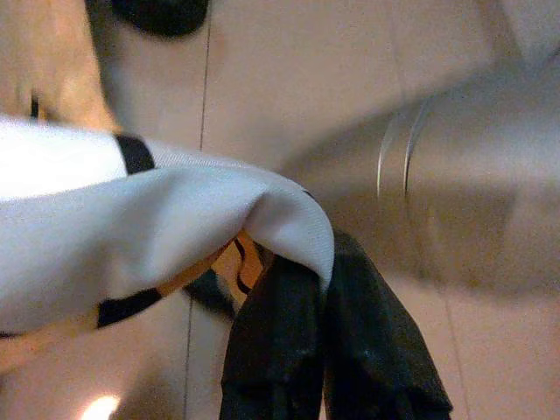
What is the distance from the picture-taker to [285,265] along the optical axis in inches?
2.73

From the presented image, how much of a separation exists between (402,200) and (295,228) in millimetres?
107

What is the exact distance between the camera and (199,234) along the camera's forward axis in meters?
0.07

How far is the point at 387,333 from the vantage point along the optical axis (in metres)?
0.06

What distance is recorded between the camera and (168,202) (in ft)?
0.21

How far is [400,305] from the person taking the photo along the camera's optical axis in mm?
68

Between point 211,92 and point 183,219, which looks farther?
point 211,92

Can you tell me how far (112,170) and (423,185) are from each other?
0.13 meters

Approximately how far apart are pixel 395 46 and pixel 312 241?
979mm

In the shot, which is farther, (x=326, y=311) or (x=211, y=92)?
(x=211, y=92)

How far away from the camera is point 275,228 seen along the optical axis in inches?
2.71

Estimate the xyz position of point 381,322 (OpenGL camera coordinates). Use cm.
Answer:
(1.7, -1.9, -6.2)

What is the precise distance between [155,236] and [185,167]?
0.01 m

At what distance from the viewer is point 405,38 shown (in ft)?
3.02

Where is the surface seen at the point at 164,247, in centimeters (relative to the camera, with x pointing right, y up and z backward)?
(-2.1, -0.6, -6.5)

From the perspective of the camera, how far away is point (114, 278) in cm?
6.3

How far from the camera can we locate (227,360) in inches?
2.47

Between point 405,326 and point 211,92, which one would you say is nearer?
point 405,326

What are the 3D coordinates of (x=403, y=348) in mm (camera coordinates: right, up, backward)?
(21, -23, -61)

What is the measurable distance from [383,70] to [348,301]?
918 millimetres
